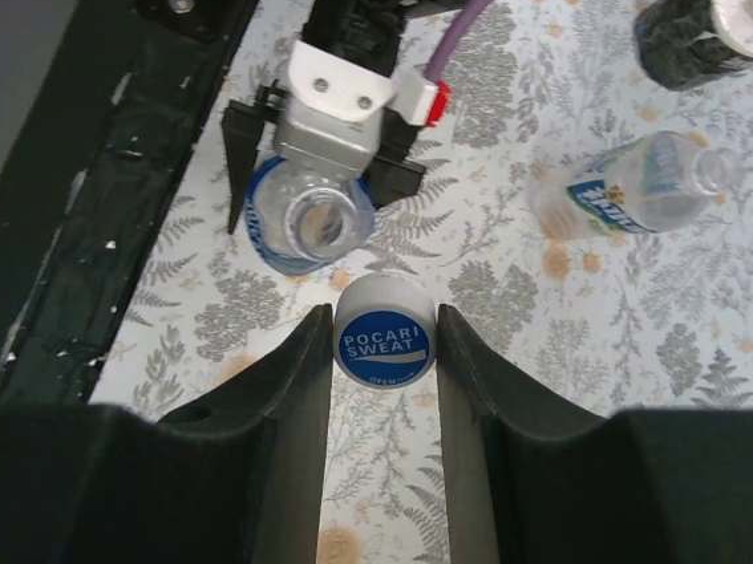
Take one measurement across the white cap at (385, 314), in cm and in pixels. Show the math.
Actual size ≈ 3.2 cm
Endpoints: (385, 274), (385, 388)
Apparent size = 388 - 274 = 114 px
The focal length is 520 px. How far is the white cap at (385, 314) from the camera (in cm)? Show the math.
Distance from the camera = focal length · actual size / apparent size = 520 · 3.2 / 114 = 14.6 cm
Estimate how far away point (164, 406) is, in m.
0.426
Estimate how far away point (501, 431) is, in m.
0.065
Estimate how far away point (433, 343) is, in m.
0.142
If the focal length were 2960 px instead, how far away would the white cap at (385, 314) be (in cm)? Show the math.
Distance from the camera = focal length · actual size / apparent size = 2960 · 3.2 / 114 = 83.1 cm
